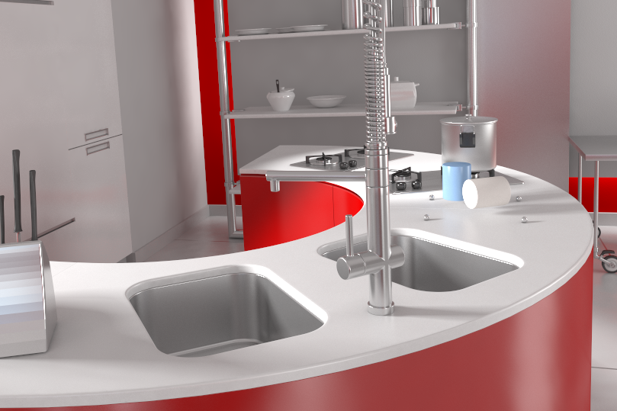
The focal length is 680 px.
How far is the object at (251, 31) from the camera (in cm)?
449.1
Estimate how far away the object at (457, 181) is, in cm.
197.4
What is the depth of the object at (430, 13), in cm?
428.4
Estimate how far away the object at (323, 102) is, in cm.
461.7
